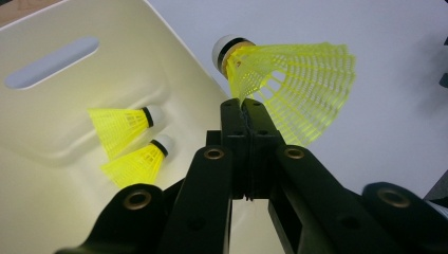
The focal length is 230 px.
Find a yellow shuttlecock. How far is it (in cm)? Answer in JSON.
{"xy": [120, 124], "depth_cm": 25.6}
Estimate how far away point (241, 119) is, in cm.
10.1
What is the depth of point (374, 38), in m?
0.385
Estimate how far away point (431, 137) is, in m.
0.354
